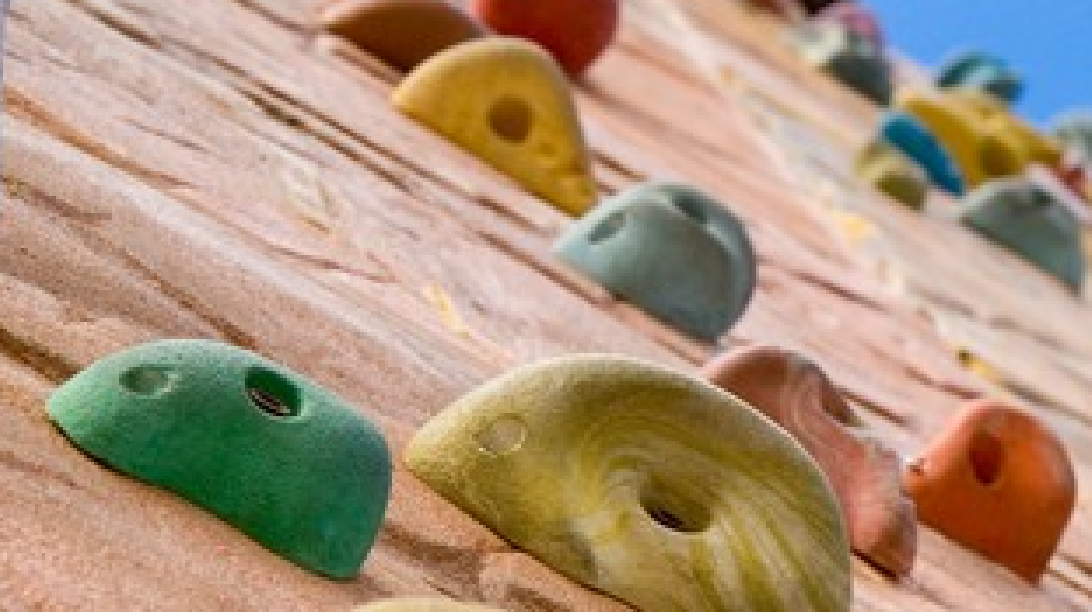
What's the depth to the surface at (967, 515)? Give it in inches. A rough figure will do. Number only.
64
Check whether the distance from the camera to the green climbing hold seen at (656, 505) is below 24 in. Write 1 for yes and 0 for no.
0
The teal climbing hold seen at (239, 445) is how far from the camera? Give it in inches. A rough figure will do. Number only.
42
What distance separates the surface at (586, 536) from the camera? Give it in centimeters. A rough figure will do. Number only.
117
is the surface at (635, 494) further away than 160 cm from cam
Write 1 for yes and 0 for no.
0
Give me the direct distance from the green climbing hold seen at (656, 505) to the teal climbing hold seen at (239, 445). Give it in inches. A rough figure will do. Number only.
7
